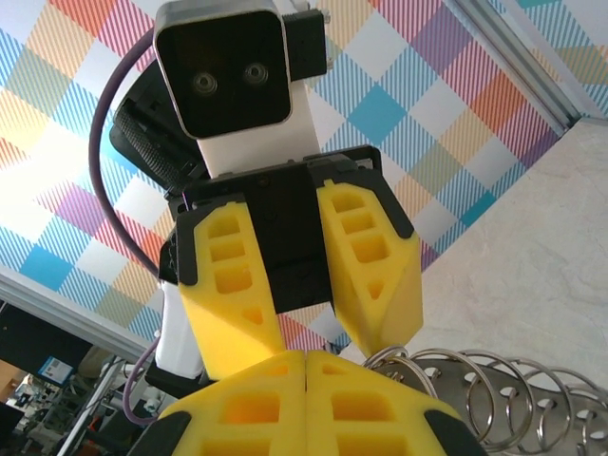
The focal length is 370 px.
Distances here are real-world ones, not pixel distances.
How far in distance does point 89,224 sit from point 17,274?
21.1 cm

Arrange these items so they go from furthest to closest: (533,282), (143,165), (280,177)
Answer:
(533,282) > (143,165) > (280,177)

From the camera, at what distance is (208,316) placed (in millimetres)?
103

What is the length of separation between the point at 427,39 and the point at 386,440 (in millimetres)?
769

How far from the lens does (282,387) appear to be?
72 mm

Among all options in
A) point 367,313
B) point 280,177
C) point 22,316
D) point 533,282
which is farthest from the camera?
point 22,316

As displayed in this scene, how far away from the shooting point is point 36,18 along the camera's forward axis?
2.053ft

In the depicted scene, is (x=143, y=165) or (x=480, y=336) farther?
(x=480, y=336)

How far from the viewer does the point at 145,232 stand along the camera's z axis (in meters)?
0.79

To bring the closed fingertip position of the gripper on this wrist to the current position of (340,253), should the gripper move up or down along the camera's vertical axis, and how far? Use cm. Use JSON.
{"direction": "up", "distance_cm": 2.8}

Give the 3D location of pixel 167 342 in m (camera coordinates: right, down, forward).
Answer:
(-0.136, 0.117, 0.383)

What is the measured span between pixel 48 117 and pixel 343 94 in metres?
0.55

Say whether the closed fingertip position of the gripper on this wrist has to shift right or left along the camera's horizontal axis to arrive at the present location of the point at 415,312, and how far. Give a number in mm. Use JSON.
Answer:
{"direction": "right", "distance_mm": 33}

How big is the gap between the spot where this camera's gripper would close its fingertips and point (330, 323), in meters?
0.87

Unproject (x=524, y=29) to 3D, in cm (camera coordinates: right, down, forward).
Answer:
(38.7, -34.2, 63.5)

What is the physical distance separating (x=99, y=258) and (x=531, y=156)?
37.98 inches

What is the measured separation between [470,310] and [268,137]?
60.9 cm

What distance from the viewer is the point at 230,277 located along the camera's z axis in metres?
0.11

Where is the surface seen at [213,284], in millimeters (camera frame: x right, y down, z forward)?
(-25, 16, 109)

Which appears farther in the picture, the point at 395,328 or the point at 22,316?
the point at 22,316

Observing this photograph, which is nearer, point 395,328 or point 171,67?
point 395,328

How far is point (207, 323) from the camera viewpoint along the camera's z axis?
0.10 m

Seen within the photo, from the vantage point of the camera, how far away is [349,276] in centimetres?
11.1

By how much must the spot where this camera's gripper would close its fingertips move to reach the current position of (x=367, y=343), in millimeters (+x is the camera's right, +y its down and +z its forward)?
(18, -2, 14)

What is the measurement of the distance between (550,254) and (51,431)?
3.45 m

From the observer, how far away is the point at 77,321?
33.55 inches

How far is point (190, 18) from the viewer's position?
0.386 feet
